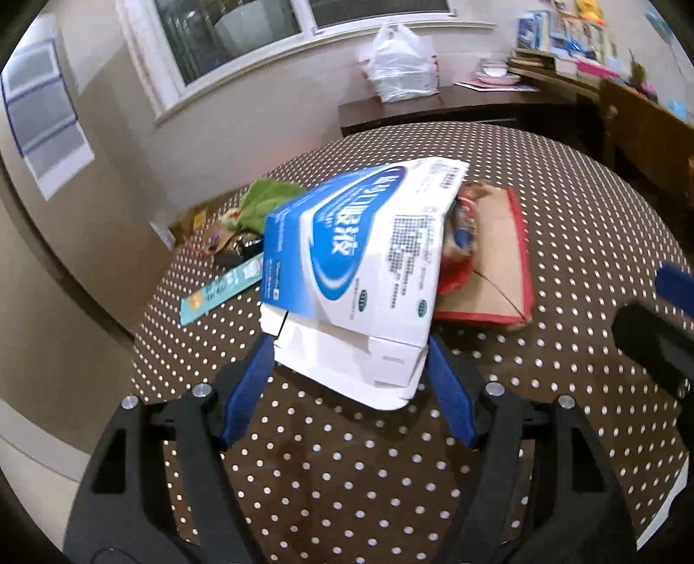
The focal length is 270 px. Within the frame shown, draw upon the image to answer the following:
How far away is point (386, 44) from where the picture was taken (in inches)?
25.61

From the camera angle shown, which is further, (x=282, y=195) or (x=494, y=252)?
(x=282, y=195)

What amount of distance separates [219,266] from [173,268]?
90mm

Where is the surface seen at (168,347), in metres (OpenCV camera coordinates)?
(-0.147, 0.063, 0.177)

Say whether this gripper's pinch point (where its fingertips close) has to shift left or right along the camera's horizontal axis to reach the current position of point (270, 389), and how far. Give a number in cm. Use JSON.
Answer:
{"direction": "left", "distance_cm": 4.3}

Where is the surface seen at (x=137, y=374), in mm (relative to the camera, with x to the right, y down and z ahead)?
(-181, 90, 164)

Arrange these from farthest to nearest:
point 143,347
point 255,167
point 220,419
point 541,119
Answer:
point 255,167 → point 541,119 → point 143,347 → point 220,419

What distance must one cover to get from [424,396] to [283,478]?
0.08 m

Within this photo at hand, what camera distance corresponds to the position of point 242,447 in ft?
0.37

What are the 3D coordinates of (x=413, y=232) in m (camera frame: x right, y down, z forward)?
(0.027, -0.016, 0.106)

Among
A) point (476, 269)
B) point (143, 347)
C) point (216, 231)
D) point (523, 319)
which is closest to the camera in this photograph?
point (523, 319)

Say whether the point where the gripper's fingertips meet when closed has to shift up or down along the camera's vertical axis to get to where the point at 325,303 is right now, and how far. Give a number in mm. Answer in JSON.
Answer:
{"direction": "up", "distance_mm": 19}

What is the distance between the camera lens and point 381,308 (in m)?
0.11

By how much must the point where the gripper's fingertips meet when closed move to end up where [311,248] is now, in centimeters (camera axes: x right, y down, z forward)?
(-1.9, -4.6, 0.6)

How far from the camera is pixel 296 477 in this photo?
0.10 m

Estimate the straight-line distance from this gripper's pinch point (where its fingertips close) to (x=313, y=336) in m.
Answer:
0.02

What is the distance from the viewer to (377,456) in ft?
0.32

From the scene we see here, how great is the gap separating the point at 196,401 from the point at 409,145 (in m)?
0.34

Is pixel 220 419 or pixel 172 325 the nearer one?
pixel 220 419

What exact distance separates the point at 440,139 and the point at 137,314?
98.3 centimetres

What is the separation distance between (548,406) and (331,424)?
0.315ft

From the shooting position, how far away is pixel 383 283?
109mm

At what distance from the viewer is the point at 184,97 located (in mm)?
828

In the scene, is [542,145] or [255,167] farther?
[255,167]

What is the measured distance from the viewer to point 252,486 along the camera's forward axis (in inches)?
3.73

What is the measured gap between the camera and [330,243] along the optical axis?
128 mm

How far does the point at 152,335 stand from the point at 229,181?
113.7 centimetres
